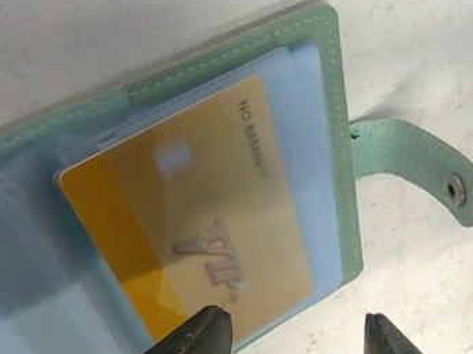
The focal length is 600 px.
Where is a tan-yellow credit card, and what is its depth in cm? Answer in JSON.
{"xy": [181, 199], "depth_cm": 15.4}
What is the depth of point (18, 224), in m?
0.142
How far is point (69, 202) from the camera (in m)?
0.136
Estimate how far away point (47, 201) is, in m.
0.140
